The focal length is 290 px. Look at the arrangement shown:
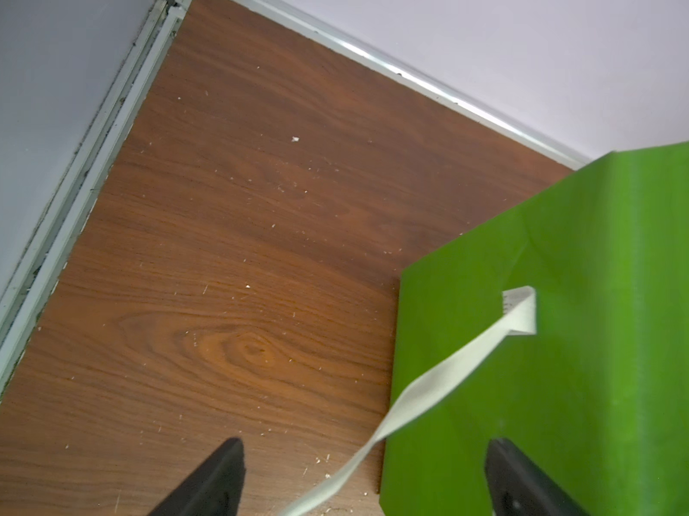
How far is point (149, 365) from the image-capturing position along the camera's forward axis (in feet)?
0.934

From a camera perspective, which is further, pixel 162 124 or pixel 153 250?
pixel 162 124

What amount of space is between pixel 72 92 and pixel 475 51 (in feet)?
1.552

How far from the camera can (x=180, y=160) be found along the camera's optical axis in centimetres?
34.1

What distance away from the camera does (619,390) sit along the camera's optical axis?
0.098 meters

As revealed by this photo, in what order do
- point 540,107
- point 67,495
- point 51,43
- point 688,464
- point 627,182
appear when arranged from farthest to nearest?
point 540,107 > point 51,43 > point 67,495 > point 627,182 > point 688,464

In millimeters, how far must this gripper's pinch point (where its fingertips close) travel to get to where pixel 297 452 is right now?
244

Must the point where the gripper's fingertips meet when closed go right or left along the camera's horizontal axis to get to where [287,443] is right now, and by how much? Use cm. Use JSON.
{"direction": "left", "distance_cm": 6.4}

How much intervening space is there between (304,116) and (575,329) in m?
0.365

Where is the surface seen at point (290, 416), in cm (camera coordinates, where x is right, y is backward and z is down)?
(-5.5, -29.7, 15.6)

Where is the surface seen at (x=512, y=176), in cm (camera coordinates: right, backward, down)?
(25.8, -43.5, -11.4)

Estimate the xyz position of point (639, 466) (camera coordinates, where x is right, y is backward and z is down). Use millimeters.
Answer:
(103, -90, 68)

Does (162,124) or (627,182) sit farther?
(162,124)

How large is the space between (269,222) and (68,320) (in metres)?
0.203

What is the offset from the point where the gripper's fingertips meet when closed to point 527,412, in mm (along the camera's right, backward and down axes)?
(84, -41, 15)

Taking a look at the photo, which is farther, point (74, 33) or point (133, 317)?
point (74, 33)

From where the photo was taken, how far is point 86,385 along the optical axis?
272 millimetres

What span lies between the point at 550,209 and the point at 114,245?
37.3 centimetres

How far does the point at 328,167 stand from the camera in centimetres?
37.6

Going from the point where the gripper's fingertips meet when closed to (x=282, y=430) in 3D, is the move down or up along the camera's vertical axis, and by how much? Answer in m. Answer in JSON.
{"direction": "down", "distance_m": 0.110}

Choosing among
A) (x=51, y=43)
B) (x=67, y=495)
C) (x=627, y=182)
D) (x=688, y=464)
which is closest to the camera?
(x=688, y=464)

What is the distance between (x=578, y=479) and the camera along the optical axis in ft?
0.338

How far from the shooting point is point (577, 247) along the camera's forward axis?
0.412 ft

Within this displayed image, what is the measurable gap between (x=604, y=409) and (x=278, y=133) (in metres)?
0.380

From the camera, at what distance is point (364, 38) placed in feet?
1.392

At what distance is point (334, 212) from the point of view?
0.362m

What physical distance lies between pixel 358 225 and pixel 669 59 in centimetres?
40.3
